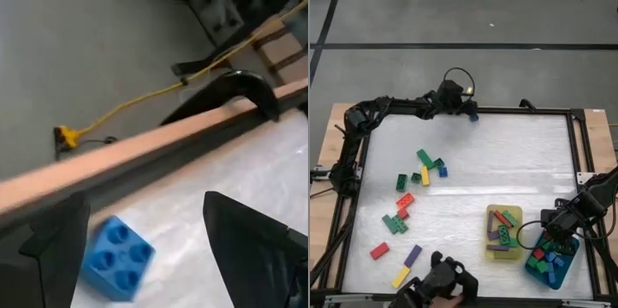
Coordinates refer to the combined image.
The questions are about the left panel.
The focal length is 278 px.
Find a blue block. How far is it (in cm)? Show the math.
Position in the image: (119, 257)
Edges: (96, 290), (136, 233)
Span in pixels = √((136 − 96)² + (290 − 233)²) = 70 px
True span ≈ 3.7 cm
Distance = focal length × true span ÷ span in pixels = 278 × 3.7 ÷ 70 = 14.7 cm
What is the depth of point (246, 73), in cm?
29.3
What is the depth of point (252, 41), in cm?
262.0
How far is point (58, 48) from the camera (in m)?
1.402
